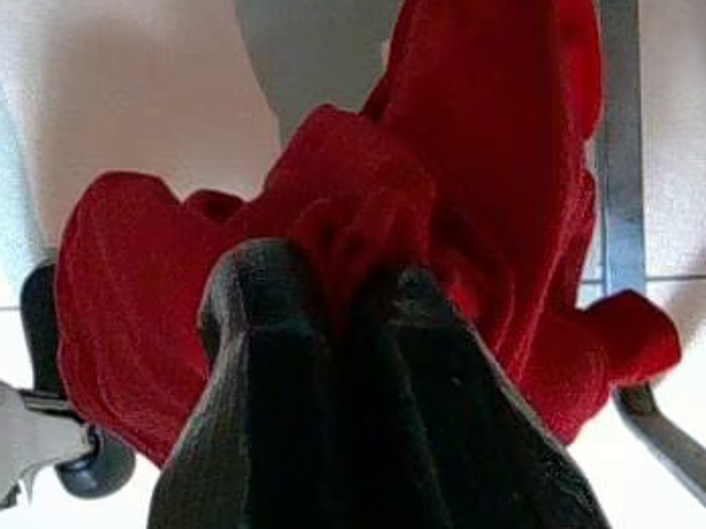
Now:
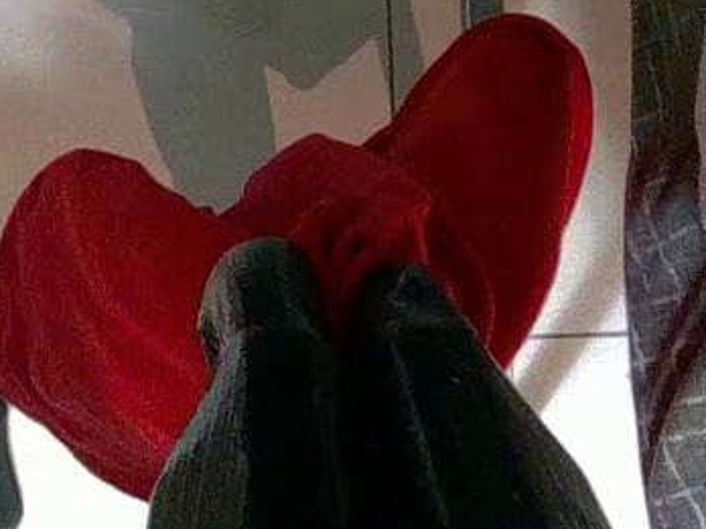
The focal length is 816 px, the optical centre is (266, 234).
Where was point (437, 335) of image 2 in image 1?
on the gripper
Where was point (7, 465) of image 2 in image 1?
hidden
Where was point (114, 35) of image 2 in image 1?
out of view
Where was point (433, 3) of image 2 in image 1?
out of view
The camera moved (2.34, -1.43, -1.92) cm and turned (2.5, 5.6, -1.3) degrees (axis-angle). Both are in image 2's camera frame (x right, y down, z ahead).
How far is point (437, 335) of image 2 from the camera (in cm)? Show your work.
Same point in image 1: it moves with the camera, so can't triangulate
Depth: about 7.3 cm
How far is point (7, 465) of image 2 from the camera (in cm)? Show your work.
Same point in image 1: hidden, so can't triangulate
Depth: about 63.5 cm
